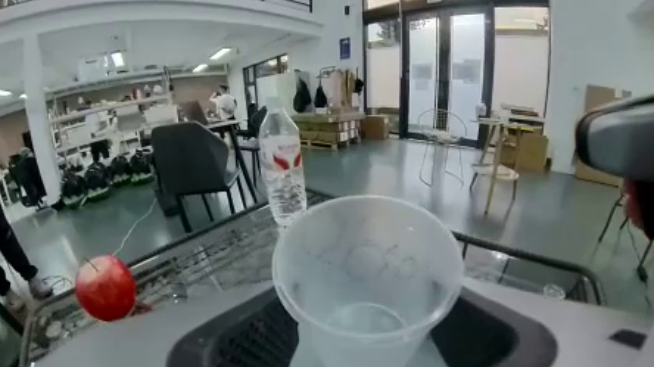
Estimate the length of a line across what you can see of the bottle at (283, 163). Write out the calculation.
Real size ≈ 6.3 cm
Opposite edges: (262, 165), (300, 162)
Apparent size = √((300 − 262)² + (165 − 162)²) = 38 px
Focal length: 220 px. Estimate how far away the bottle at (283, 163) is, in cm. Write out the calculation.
Distance from the camera = focal length × real size ÷ apparent size = 220 × 6.3 ÷ 38 = 36.5 cm
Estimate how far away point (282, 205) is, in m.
0.378
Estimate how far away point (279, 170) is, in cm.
35.0
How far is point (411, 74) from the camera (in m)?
3.928
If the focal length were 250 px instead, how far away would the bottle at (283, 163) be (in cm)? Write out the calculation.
Distance from the camera = focal length × real size ÷ apparent size = 250 × 6.3 ÷ 38 = 41.4 cm
